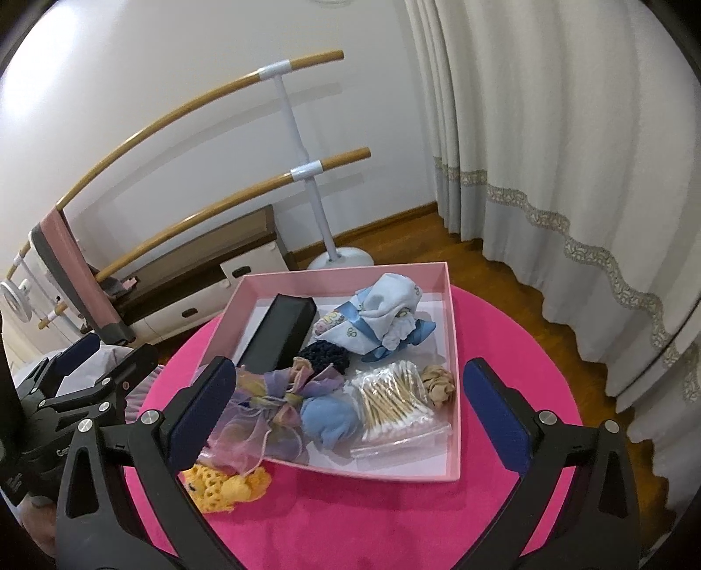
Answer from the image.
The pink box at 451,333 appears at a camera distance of 0.256 metres.
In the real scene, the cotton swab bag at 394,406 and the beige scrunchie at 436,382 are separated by 0.043 metres, point to point.
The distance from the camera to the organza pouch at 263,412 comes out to 0.228 metres.
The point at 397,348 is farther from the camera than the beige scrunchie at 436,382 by 0.049 metres.
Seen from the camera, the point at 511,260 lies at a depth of 1.163 metres.
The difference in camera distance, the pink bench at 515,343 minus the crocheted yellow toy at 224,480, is 0.070 metres.
